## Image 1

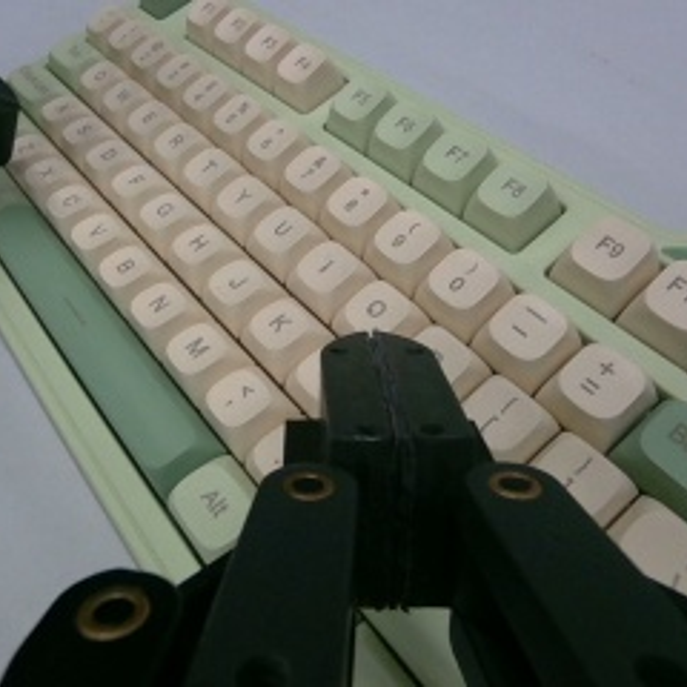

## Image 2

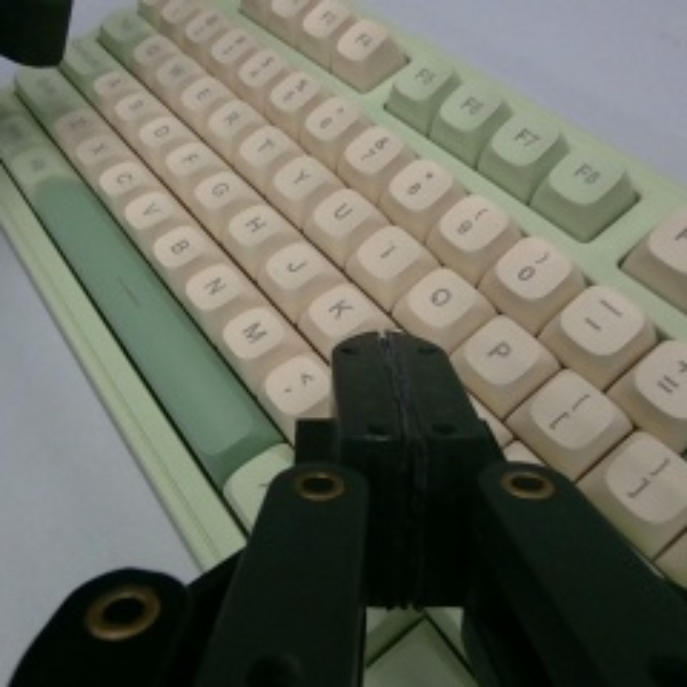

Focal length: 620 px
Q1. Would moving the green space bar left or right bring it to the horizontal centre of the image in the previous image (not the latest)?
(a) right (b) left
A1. (a) right

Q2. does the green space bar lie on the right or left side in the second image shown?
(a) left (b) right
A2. (a) left

